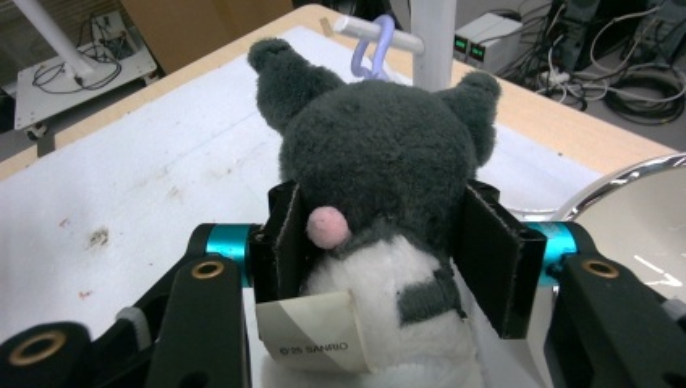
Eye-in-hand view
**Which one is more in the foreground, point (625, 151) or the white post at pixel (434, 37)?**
the white post at pixel (434, 37)

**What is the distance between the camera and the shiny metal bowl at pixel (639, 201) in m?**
approx. 0.150 m

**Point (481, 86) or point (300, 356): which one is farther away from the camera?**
point (481, 86)

